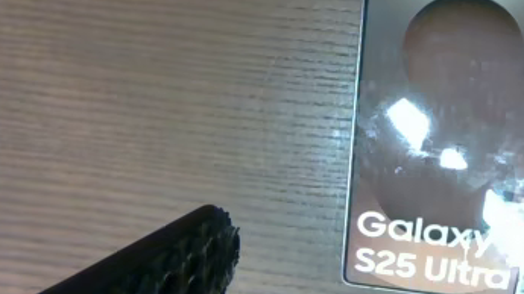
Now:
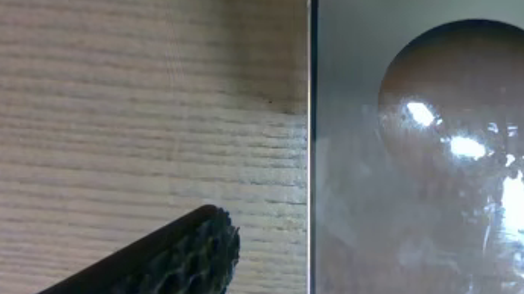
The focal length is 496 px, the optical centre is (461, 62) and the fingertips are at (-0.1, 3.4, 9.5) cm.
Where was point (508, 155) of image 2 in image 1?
[482, 82]
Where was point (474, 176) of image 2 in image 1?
[461, 96]
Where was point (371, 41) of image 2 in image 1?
[400, 5]
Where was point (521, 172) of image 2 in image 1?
[490, 95]
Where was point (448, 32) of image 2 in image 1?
[448, 0]
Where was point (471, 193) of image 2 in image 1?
[459, 108]
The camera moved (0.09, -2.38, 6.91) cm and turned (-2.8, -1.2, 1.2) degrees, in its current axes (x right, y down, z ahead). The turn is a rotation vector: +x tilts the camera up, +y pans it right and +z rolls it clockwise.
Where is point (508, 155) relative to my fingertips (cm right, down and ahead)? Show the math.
Same point in image 1: (482, 82)
Lens distortion: small
With the camera's turn undone = (482, 82) rotated by (2.8, 1.2, -1.2) degrees = (493, 57)
Disparity in y = 57 - 155 = -98 px
Pixels from centre = 57 - 62 = -5 px
Depth = (focal length × move down - pixels from centre × move ahead) / disparity = (496 × (-2.38) - (-5) × 6.91) / (-98) = (-1180.48 - (-34.55)) / (-98) = -1145.93 / (-98) = 11.7 cm
Right of the camera = (x - centre x) × depth / focal length = (508 - 461) × 11.7 / 496 = 1.1 cm
Down from the camera = (y - centre y) × depth / focal length = (155 - 62) × 11.7 / 496 = 2.2 cm
From the fingertips = (right, down, depth) - fingertips = (1.1, 2.2, 11.7) - (-0.1, 3.4, 9.5) = (1.2, -1.2, 2.2) cm
Is that point where the fingertips would close? no
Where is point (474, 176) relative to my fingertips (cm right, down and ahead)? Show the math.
Same point in image 1: (461, 96)
Lens distortion: small
With the camera's turn undone = (461, 96) rotated by (2.8, 1.2, -1.2) degrees = (472, 72)
Disparity in y = 72 - 176 = -104 px
Pixels from centre = 72 - 62 = 10 px
Depth = (focal length × move down - pixels from centre × move ahead) / disparity = (496 × (-2.38) - 10 × 6.91) / (-104) = (-1180.48 - 69.1) / (-104) = -1249.58 / (-104) = 12.0 cm
Right of the camera = (x - centre x) × depth / focal length = (474 - 461) × 12.0 / 496 = 0.3 cm
Down from the camera = (y - centre y) × depth / focal length = (176 - 62) × 12.0 / 496 = 2.8 cm
From the fingertips = (right, down, depth) - fingertips = (0.3, 2.8, 12.0) - (-0.1, 3.4, 9.5) = (0.4, -0.6, 2.5) cm
Is that point where the fingertips would close? no
